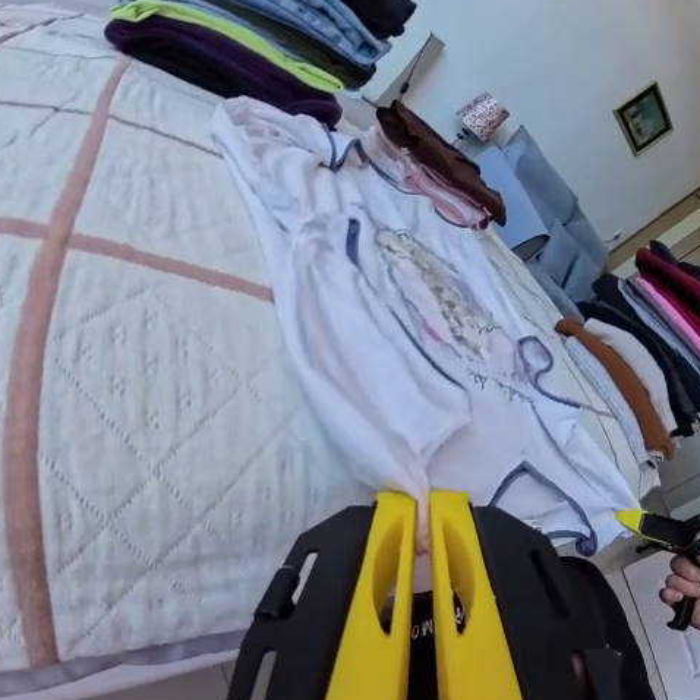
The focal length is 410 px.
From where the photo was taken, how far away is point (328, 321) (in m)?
0.268

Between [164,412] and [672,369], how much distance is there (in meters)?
0.906

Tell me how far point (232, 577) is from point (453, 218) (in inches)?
37.63

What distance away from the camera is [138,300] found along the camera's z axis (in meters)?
0.189

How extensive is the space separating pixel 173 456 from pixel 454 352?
27.1 cm

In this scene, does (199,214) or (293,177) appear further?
(293,177)

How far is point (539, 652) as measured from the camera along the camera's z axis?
0.180ft

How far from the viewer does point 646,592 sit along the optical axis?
5.428 ft

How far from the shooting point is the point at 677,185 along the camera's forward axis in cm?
329.2

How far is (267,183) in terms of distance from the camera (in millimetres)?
382

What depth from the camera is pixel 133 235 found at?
0.216m

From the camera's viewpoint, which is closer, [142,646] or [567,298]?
[142,646]

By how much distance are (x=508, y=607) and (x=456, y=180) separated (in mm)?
946

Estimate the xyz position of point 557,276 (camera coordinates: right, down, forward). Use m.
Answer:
(1.642, -0.699, 3.165)

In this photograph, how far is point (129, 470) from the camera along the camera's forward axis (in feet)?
0.475

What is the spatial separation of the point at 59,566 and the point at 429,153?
891 millimetres

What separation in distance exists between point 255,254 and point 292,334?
0.076 meters

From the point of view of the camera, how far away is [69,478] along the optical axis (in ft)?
0.423

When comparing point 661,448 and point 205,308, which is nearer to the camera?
point 205,308

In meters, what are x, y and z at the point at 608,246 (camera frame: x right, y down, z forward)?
(2.586, -1.269, 3.830)

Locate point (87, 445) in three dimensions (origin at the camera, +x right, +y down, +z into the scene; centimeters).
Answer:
(-10.0, 2.8, 13.8)

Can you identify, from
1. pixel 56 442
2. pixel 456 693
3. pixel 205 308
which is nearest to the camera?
pixel 456 693

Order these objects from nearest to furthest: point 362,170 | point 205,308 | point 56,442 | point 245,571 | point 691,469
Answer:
1. point 56,442
2. point 245,571
3. point 205,308
4. point 362,170
5. point 691,469
